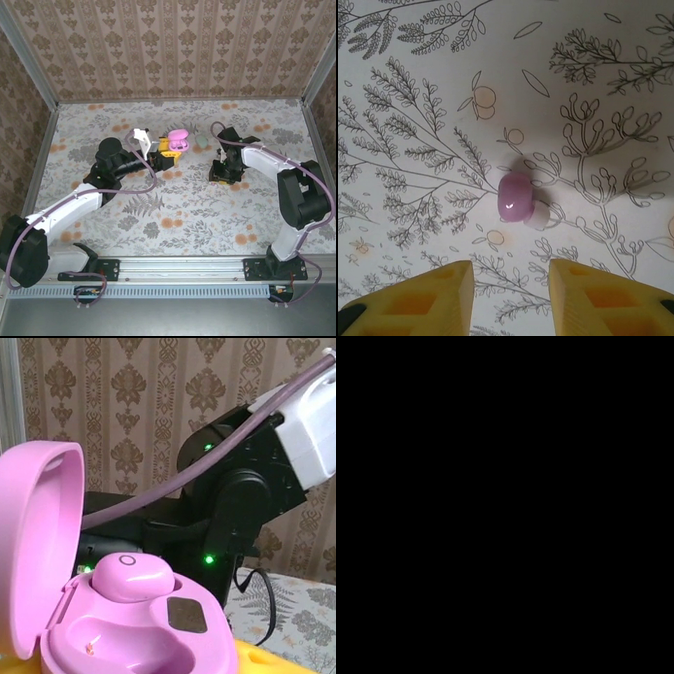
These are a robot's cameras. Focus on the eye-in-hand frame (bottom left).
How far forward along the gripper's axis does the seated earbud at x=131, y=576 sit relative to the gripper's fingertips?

0.6 centimeters

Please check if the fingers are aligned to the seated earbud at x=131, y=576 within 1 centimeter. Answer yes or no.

no

